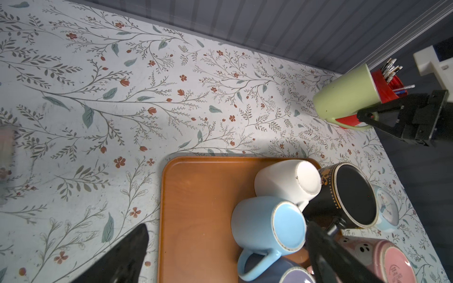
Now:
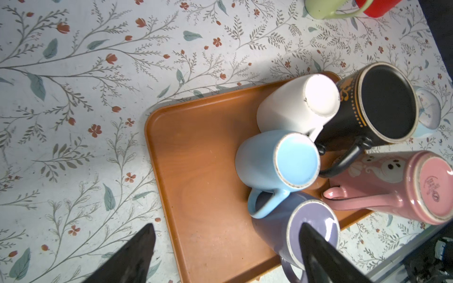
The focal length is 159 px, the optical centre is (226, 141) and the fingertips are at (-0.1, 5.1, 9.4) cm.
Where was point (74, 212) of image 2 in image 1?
[69, 236]
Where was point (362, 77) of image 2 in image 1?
[337, 170]
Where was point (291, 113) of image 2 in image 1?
[285, 185]
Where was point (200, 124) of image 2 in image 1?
[208, 177]
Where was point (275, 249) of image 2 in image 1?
out of view
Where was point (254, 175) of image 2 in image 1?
[249, 234]
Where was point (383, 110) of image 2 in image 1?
[352, 199]
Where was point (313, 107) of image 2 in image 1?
[302, 184]
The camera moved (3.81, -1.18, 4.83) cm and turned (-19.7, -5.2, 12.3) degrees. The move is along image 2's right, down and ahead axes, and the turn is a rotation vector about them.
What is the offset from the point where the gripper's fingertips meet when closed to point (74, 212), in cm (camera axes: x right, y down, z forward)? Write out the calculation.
Same point in image 1: (69, 236)
Lens distortion: small
Corrected for the turn = (69, 236) rotated by (19.7, 5.2, -12.3) degrees = (128, 191)
Disparity in x = 128 - 74 = 54 px
Pixels from centre = 128 - 226 = -98 px
Depth = (focal length · move right - pixels from centre · move ahead) / disparity = (159 · 3.81 - (-98) · 4.83) / 54 = (605.79 - (-473.34)) / 54 = 1079.13 / 54 = 20.0 cm
Right of the camera ≈ -19.3 cm
Down from the camera ≈ 8.3 cm
Offset = (right, down, depth) - fingertips = (-19.3, 8.3, 20.0) - (-0.1, 5.1, 9.4) = (-19.2, 3.2, 10.6) cm
Between the fingers? no
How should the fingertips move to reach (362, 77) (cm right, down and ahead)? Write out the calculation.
Same point in image 1: (337, 170)
Lens distortion: small, but non-square pixels can throw off triangulation
Estimated depth ≈ 19.8 cm
Right of the camera ≈ 17.0 cm
Down from the camera ≈ -7.6 cm
Offset = (right, down, depth) - fingertips = (17.0, -7.6, 19.8) - (-0.1, 5.1, 9.4) = (17.1, -12.7, 10.4) cm
Between the fingers? no
